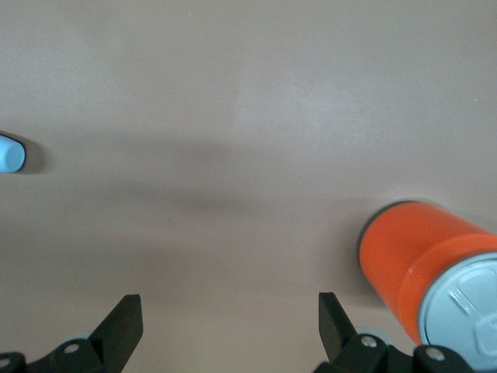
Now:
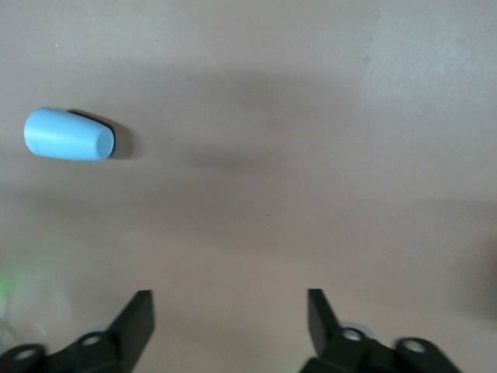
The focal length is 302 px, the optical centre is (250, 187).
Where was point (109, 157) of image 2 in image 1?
[18, 171]
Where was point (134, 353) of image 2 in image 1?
on the gripper
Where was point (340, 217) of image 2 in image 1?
[227, 219]
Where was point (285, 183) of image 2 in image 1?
[181, 192]
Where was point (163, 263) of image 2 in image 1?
[68, 276]
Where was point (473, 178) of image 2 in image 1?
[318, 183]
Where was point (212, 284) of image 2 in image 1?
[117, 294]
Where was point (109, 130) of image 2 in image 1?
[21, 146]
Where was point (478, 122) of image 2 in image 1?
[316, 142]
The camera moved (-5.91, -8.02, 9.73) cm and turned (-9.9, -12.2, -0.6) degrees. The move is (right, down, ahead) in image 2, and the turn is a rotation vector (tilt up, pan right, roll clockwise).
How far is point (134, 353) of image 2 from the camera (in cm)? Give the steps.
Same point in image 1: it moves with the camera, so can't triangulate
Depth ≈ 12.6 cm
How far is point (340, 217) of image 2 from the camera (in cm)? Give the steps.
Same point in image 1: (227, 219)
Lens distortion: small
Corrected for the turn = (227, 219) rotated by (9.9, 12.2, 0.6) degrees = (292, 167)
Shift in y = 167 − 217 = -50 px
Pixels from centre = 167 − 187 = -20 px
Depth = (focal length × move down − pixels from centre × move ahead) ÷ shift = (302 × (-8.02) − (-20) × 9.73) ÷ (-50) = (-2422.04 − (-194.6)) ÷ (-50) = -2227.44 ÷ (-50) = 44.5 cm
